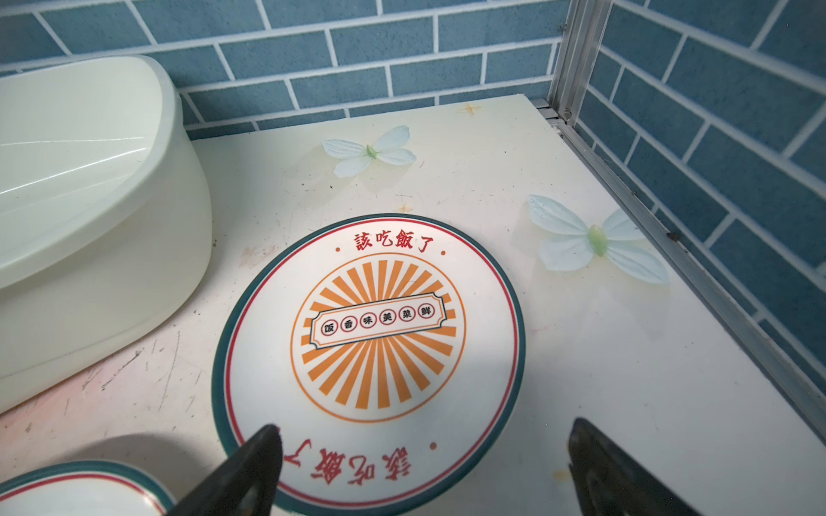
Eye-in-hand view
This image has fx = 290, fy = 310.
Q: how far do I still have to push forward to be even with the sunburst plate at x=366, y=330
A. 9.3 centimeters
B. 4.5 centimeters
A: A
Q: I need to center on the sunburst plate at x=366, y=330. Shift left or right?
A. right
B. left
A: B
